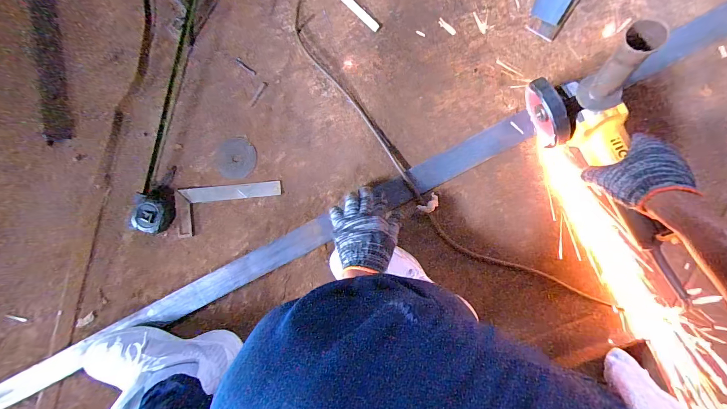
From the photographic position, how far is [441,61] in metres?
0.54

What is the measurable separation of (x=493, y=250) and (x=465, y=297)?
95 millimetres

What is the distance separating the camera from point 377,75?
0.56 m

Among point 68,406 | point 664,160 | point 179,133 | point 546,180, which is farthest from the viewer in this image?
point 68,406

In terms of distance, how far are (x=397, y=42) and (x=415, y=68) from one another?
0.06 meters

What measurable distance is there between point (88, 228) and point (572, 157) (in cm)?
85.3

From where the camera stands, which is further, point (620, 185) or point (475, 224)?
point (475, 224)

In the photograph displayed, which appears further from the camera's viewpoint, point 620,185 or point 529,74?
point 529,74

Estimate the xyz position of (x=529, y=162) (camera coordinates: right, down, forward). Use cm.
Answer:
(28.0, -7.1, 52.3)

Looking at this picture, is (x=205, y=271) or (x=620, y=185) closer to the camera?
(x=620, y=185)

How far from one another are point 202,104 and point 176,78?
0.215 feet

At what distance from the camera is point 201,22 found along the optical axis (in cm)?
57.2

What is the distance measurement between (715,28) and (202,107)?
0.87 metres

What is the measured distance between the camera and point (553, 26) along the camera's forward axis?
20.72 inches

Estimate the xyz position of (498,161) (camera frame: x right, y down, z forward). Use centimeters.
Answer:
(23.0, -7.4, 52.8)

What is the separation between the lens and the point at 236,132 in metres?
0.57

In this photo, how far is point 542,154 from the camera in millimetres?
518

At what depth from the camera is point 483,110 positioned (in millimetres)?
539

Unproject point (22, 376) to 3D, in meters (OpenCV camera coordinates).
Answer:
(-0.743, 0.373, 0.676)

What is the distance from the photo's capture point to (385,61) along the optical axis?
55.7cm

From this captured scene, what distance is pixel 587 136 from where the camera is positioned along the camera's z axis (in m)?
0.44

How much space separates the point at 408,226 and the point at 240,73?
0.41 m

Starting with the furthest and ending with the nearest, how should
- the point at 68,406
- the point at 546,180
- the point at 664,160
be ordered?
the point at 68,406 > the point at 546,180 > the point at 664,160
